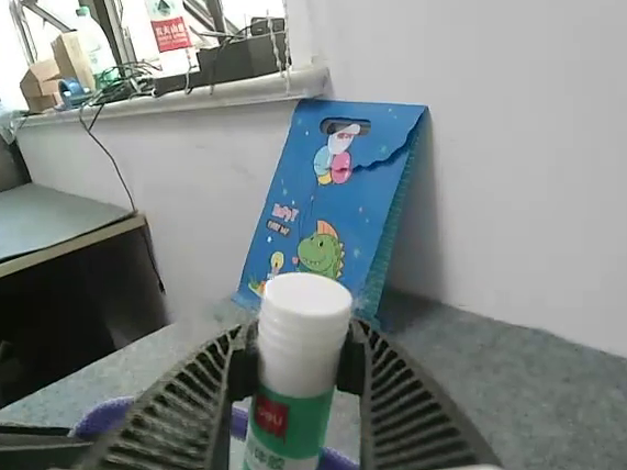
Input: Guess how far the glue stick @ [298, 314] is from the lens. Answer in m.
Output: Around 0.107 m.
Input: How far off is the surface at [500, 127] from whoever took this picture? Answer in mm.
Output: It's roughly 433 mm from the lens.
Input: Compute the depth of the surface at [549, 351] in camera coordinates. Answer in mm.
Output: 435 mm, roughly.
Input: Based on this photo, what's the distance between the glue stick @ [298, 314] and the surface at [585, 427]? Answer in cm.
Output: It comes to 33.9 cm.
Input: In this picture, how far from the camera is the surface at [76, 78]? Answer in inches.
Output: Looks like 51.2 in.
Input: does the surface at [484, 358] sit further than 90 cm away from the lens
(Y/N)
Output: N
